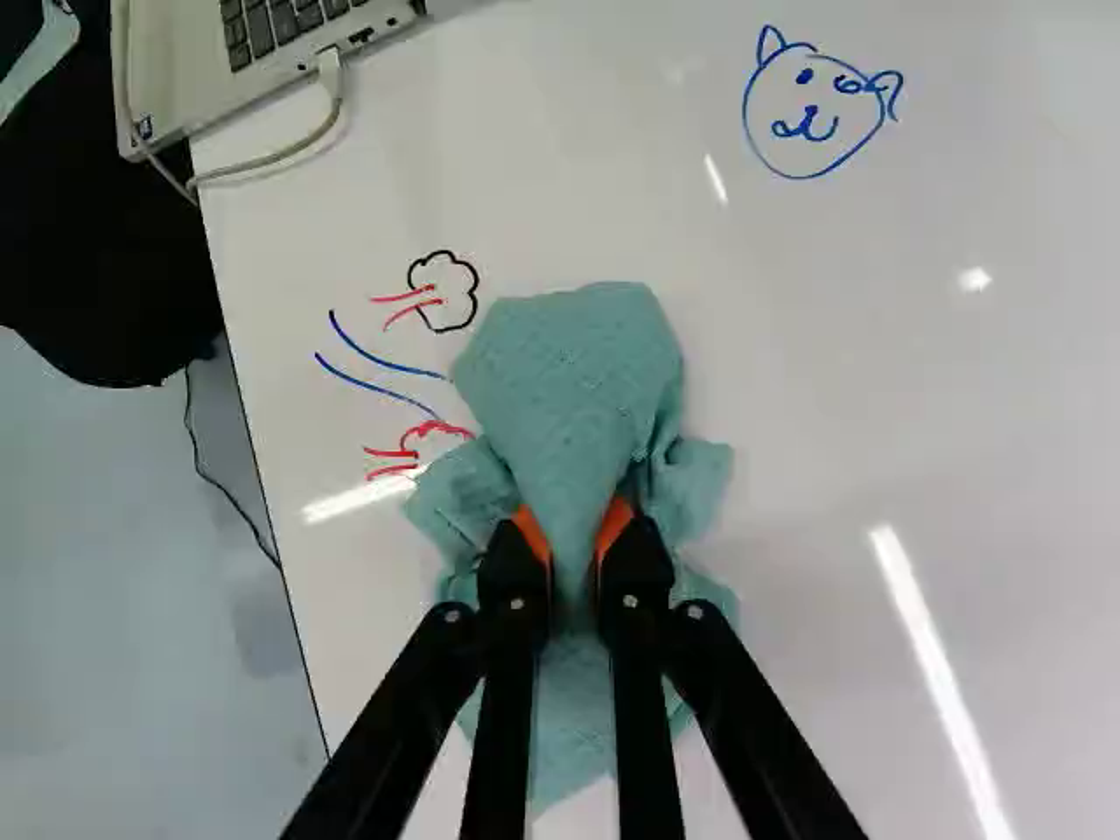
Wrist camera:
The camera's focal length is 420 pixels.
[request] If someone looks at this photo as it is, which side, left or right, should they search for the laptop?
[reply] Left.
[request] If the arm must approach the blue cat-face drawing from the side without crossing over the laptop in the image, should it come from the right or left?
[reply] Right.
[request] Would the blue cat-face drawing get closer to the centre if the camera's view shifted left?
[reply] No.
